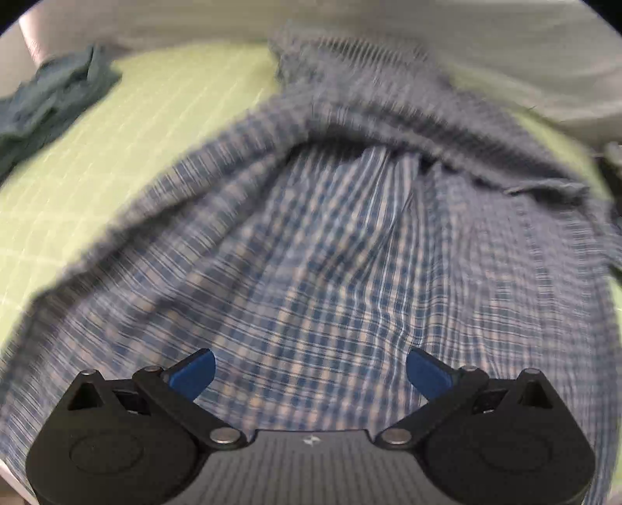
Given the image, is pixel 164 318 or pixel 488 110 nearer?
pixel 164 318

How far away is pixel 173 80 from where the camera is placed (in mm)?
311

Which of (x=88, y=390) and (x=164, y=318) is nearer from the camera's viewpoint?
(x=88, y=390)

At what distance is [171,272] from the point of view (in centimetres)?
16.8

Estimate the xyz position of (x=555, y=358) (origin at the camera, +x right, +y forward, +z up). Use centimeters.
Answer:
(21.0, 18.1, -6.9)

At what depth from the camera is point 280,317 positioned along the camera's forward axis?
0.17 metres

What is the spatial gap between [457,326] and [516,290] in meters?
0.09

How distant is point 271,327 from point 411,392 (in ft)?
0.30

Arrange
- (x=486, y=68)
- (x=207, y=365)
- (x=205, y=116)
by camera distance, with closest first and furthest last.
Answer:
1. (x=207, y=365)
2. (x=205, y=116)
3. (x=486, y=68)

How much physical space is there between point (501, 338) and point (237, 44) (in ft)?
1.82

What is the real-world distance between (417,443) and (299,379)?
10.6cm

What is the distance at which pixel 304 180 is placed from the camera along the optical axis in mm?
214

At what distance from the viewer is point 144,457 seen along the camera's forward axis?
0.150 ft

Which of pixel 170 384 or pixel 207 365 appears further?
pixel 207 365

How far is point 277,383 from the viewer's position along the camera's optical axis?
155 millimetres

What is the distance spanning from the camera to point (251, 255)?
0.18 m

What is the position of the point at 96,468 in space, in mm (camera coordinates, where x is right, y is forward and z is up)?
(-45, 38, -39)

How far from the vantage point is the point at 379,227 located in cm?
19.1

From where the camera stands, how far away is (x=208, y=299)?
0.553 ft

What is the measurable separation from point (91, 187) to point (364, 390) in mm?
296

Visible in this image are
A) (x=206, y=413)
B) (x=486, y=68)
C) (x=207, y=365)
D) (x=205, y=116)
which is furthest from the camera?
(x=486, y=68)

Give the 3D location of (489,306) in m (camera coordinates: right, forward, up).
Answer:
(0.134, 0.193, -0.021)

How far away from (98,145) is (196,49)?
0.28 m
